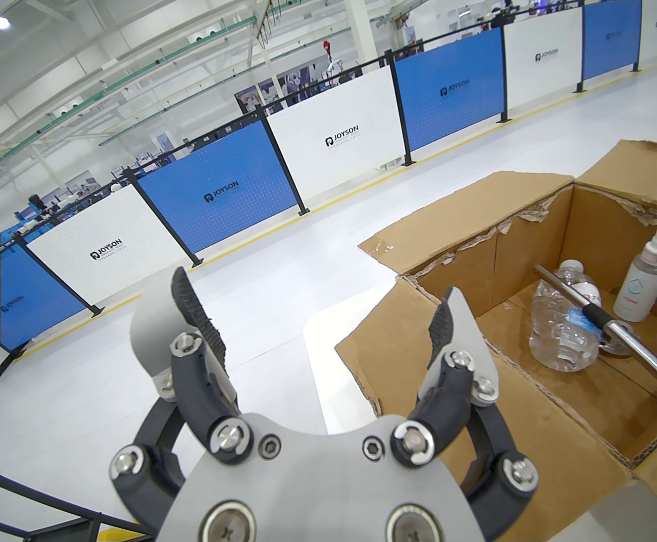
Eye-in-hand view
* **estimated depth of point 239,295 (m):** 2.01
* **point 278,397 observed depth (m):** 1.20
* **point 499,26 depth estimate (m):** 2.41
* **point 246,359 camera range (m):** 1.46
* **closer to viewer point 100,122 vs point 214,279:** point 214,279
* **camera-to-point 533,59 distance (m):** 2.65
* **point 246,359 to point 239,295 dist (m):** 0.68
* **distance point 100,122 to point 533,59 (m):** 10.47
